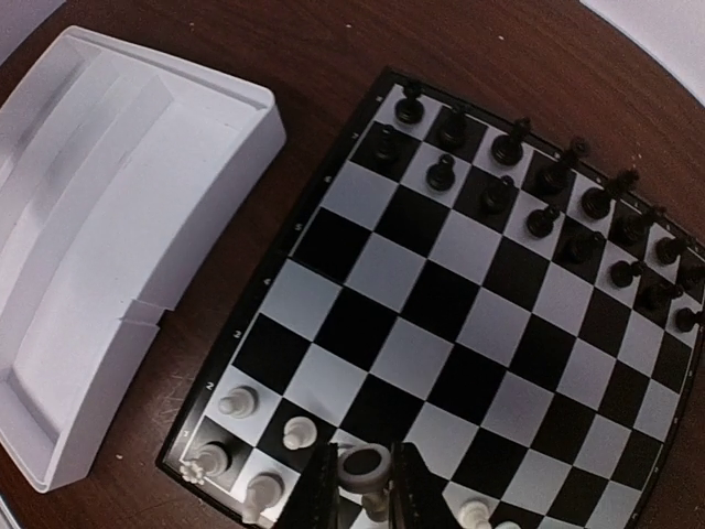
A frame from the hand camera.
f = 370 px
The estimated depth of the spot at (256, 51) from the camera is 25.2 centimeters.
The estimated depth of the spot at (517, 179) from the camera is 20.0 centimeters.
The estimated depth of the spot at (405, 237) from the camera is 19.4 centimeters.
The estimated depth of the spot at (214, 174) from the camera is 17.9 centimeters.
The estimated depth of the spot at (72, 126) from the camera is 23.5 centimeters.
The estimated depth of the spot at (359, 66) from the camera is 24.3 centimeters.
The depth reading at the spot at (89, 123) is 24.1 centimeters.
